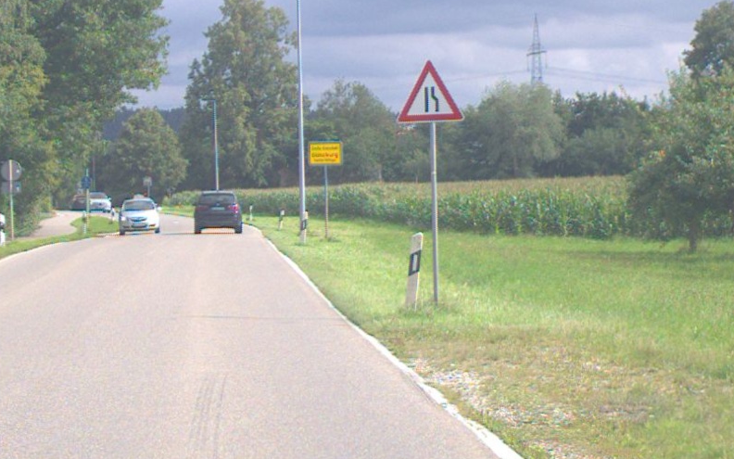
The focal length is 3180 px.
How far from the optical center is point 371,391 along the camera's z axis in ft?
77.3

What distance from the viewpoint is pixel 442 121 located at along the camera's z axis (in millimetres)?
37947

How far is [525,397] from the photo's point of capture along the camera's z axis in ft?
74.6

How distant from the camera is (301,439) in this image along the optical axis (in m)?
18.9

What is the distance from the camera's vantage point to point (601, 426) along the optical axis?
67.4 ft

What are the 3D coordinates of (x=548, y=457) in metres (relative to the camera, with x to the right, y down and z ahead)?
(1.02, 1.28, 18.03)

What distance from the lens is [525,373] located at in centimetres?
2539

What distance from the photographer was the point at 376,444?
18738 mm

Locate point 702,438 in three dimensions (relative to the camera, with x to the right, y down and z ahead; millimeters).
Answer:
(2078, 1281, 19753)

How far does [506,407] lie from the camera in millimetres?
22069

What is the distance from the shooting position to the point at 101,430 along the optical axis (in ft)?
64.1
